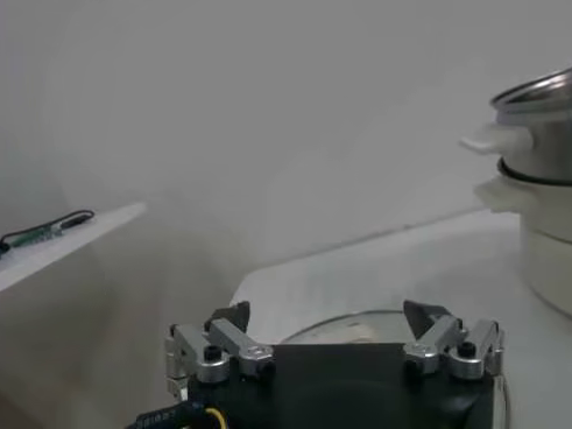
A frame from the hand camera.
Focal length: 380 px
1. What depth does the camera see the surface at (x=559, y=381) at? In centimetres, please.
30.5 centimetres
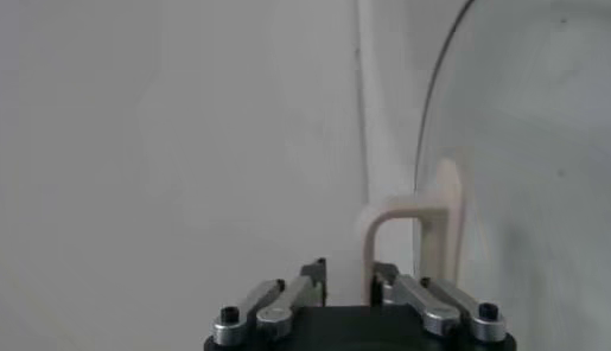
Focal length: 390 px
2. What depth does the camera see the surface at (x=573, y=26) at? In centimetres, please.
15.5 centimetres
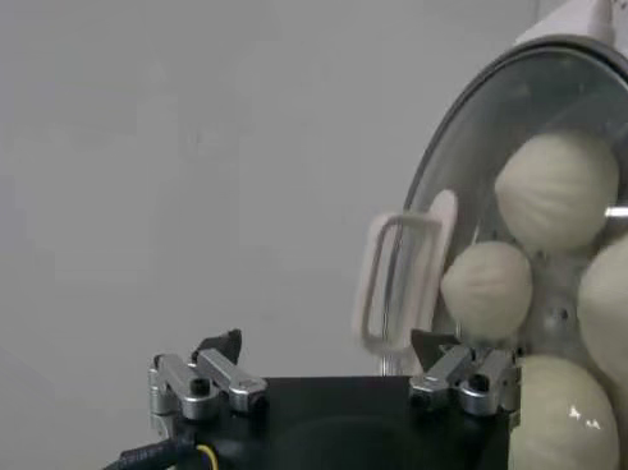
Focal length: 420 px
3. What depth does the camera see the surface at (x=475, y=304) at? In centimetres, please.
30.8 centimetres
